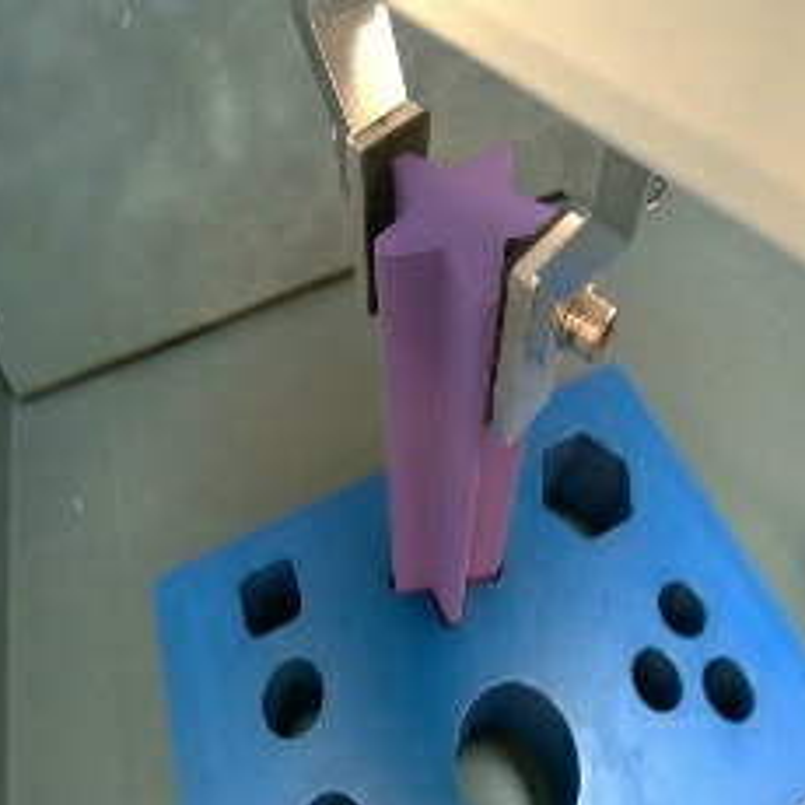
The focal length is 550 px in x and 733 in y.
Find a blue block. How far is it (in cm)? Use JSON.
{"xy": [687, 736], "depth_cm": 18.9}
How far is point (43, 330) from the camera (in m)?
0.322
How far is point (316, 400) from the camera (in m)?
0.328
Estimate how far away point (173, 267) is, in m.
0.339
